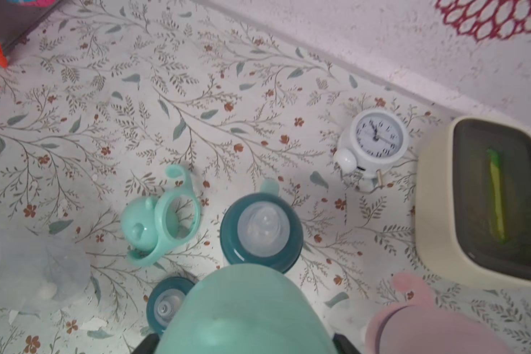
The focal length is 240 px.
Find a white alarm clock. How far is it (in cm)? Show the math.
Location: (372, 143)
Opposite edges: (345, 173), (396, 116)
Size in the image = sqrt((396 - 345)**2 + (173 - 116)**2) = 76 px
Actual size ~ 10.6 cm
Distance = focal length * actual size / size in the image = 240 * 10.6 / 76 = 33.5 cm
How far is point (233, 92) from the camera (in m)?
0.415
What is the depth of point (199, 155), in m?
0.376
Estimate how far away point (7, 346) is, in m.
0.289
